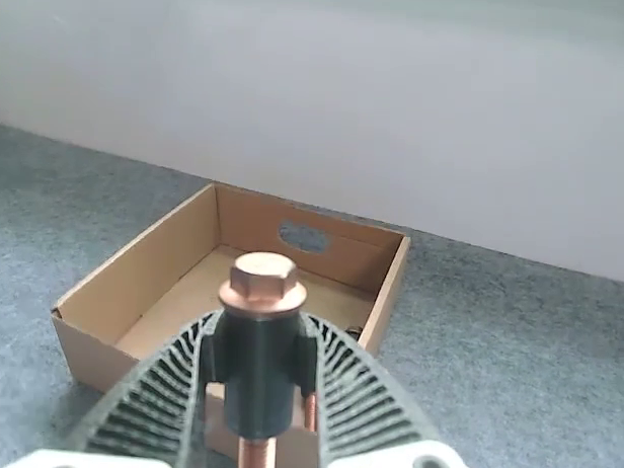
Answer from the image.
Roughly how much farther back than the copper bolt near (263, 282) is point (212, 443)?
(A) 10.3 cm (B) 6.4 cm (C) 16.5 cm
Answer: C
Please estimate how far the copper bolt near (263, 282) lies from the dark sleeve near (255, 369).
(A) 2.2 cm (B) 1.1 cm (C) 4.4 cm
Answer: A
dist point (550, 111) to the cardboard box near (138, 282)?
(A) 15.5 cm (B) 23.6 cm (C) 36.0 cm
Answer: C
Which one is more in the foreground, the dark sleeve near (255, 369) or the cardboard box near (138, 282)?
(A) the dark sleeve (B) the cardboard box
Answer: A
